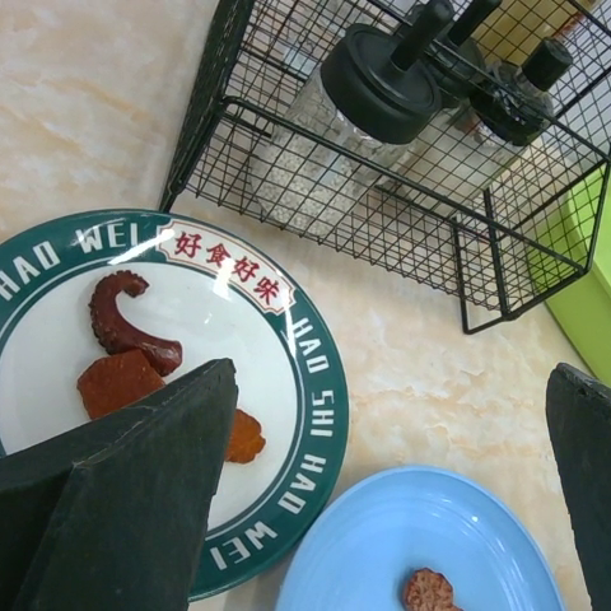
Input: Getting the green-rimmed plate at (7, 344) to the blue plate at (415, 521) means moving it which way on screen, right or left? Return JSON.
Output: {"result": "right"}
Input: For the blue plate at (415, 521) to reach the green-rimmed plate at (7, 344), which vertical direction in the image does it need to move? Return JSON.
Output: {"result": "up"}
